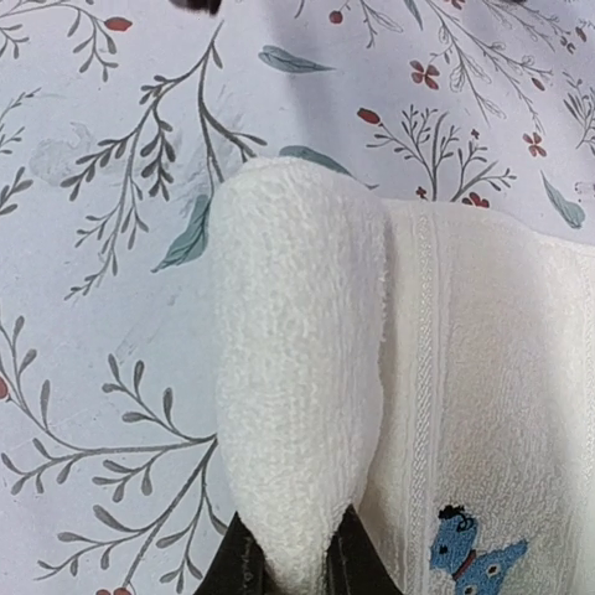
If this photo were printed mirror-reversed across a two-page spread, which page would the cream towel near (510,486) be on, right or left?
left
If the gripper sweeps from the far right of the camera view to the far left, does it pass the small blue dog motif near (477,575) before or after passing its current position?
before
